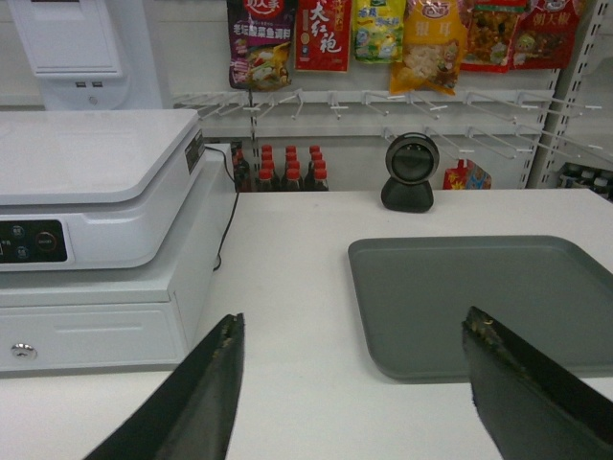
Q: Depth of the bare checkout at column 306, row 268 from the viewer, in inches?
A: 21.5 in
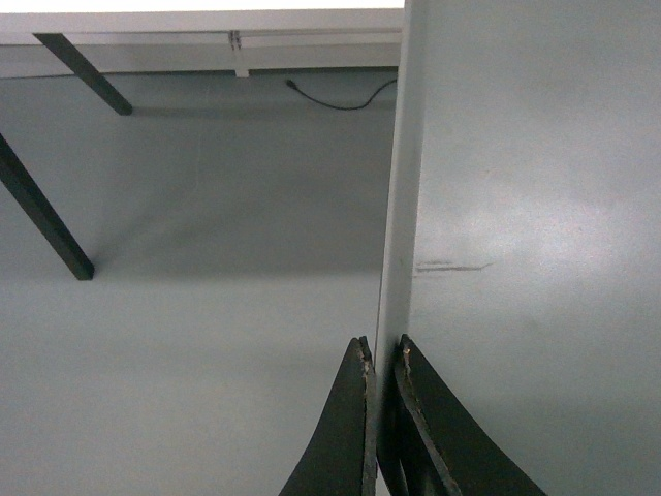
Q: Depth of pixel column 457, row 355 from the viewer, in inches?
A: 4.1 in
